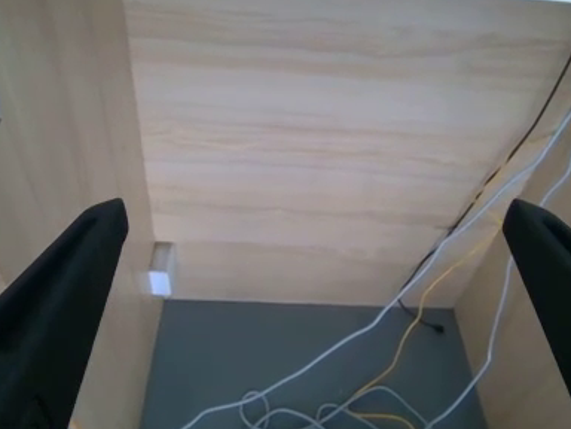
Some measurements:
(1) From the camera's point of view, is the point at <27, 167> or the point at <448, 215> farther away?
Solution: the point at <448, 215>
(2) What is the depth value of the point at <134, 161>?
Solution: about 81.1 cm
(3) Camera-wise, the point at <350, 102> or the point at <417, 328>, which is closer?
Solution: the point at <350, 102>
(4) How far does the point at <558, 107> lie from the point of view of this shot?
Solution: about 85.1 cm
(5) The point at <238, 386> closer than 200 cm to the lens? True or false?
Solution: true
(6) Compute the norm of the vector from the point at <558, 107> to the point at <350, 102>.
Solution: about 34.9 cm
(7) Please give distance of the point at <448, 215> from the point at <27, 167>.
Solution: about 83.6 cm
